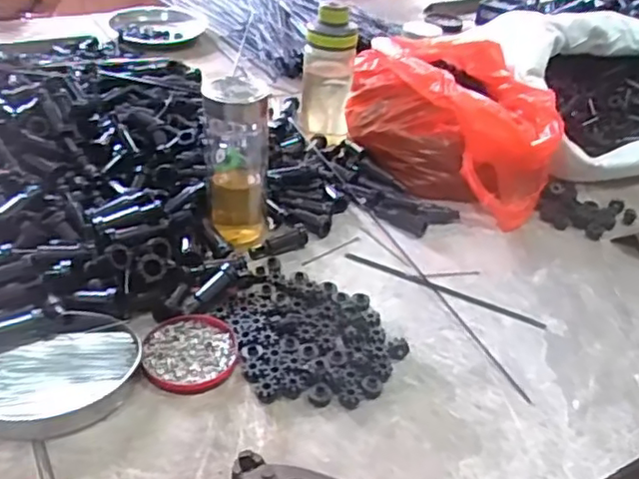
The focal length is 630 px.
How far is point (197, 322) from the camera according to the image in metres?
0.578

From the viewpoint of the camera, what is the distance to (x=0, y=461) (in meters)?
0.458

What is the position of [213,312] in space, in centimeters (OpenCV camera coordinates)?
(-9.9, 6.8, 58.8)

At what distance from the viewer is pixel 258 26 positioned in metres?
1.156

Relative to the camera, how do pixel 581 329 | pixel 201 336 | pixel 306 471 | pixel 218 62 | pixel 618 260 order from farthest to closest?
1. pixel 218 62
2. pixel 618 260
3. pixel 581 329
4. pixel 201 336
5. pixel 306 471

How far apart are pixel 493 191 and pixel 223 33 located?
2.182 feet

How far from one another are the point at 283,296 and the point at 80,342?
186 mm

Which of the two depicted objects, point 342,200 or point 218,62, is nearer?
point 342,200

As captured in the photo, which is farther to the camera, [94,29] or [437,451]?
[94,29]

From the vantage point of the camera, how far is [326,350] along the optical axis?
1.831ft

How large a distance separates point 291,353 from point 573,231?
1.316ft

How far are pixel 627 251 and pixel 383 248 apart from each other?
28.3 cm

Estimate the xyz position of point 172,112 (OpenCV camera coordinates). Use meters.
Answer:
(-0.197, -0.171, 0.849)

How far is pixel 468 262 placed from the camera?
69.4cm

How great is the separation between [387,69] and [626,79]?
15.76 inches

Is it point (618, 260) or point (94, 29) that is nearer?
point (618, 260)

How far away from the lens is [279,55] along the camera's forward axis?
42.01 inches

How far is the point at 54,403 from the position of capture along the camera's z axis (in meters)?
0.482

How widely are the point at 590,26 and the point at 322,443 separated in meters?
0.749

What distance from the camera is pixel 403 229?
725 mm

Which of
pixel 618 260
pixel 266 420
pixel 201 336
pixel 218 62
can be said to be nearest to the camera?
pixel 266 420

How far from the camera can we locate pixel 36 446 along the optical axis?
0.469m

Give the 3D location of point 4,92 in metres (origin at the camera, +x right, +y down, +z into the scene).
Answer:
(-0.369, -0.173, 0.743)
